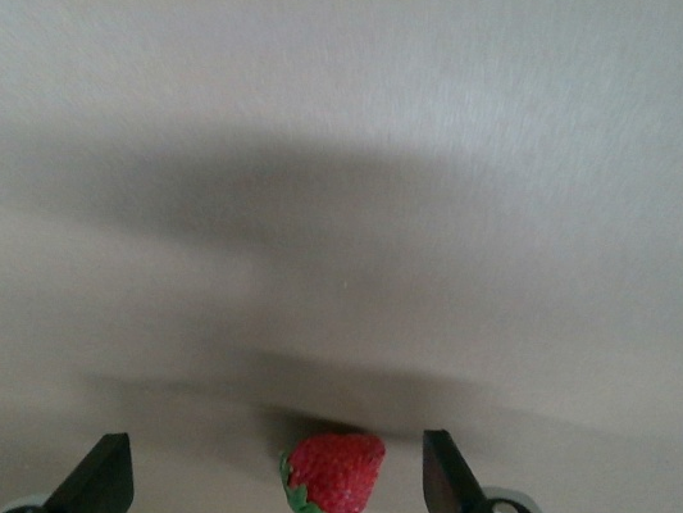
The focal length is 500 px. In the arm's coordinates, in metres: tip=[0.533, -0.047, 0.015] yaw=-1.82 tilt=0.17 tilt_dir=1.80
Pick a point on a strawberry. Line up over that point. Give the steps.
Strawberry: pixel (328, 472)
Spot straight below the gripper: (290, 406)
Offset right in the image ≈ 0.016 m
Offset up in the image ≈ -0.011 m
Image right, in the arm's axes = (cos(yaw), sin(yaw)) = (cos(-1.82), sin(-1.82)) = (-0.247, -0.969)
Image up, in the arm's axes = (-sin(yaw), cos(yaw)) = (0.969, -0.247)
Move = offset right × image right + offset up × image up = 0.016 × (-0.247, -0.969) + (-0.011) × (0.969, -0.247) = (-0.015, -0.013) m
New position = tip + move = (0.533, -0.047) + (-0.015, -0.013) = (0.518, -0.060) m
Length of the move = √((-0.015)² + (-0.013)²) = 0.01985 m
Already lined up (within 0.02 m)? 0.01985 < 0.02, so yes
